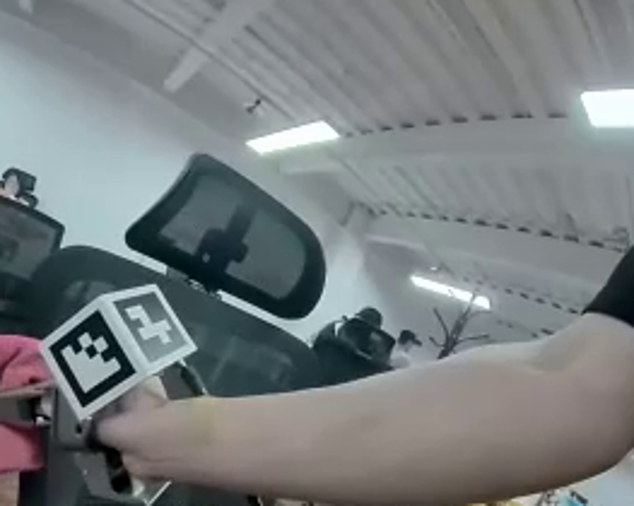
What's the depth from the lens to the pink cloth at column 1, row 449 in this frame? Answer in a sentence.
The camera is separated from the pink cloth at column 1, row 449 by 0.20 m.
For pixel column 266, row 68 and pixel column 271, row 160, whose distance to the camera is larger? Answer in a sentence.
Between pixel column 266, row 68 and pixel column 271, row 160, the more distant from the lens is pixel column 271, row 160.
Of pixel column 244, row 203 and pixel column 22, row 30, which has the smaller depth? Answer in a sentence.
Comparing pixel column 244, row 203 with pixel column 22, row 30, the nearer to the camera is pixel column 244, row 203.
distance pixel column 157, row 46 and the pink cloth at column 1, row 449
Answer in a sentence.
The straight-line distance between pixel column 157, row 46 and the pink cloth at column 1, row 449 is 4.16 m.
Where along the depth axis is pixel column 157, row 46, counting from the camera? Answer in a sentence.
In this image, the depth of pixel column 157, row 46 is roughly 3.40 m.
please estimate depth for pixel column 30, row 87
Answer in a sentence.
Seen from the camera, pixel column 30, row 87 lies at a depth of 2.80 m.
